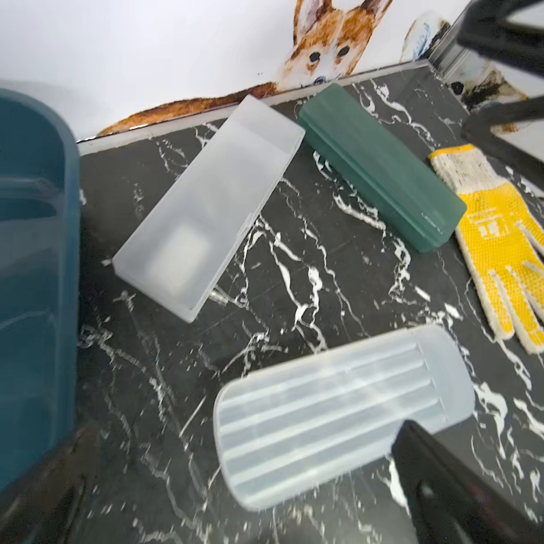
The dark green case at (397,184) width?
7.2 cm.

Tell me the distance between the camera and the dark green case at (397,184).
30.8 cm.

the depth at the yellow glove?
34.8 cm.

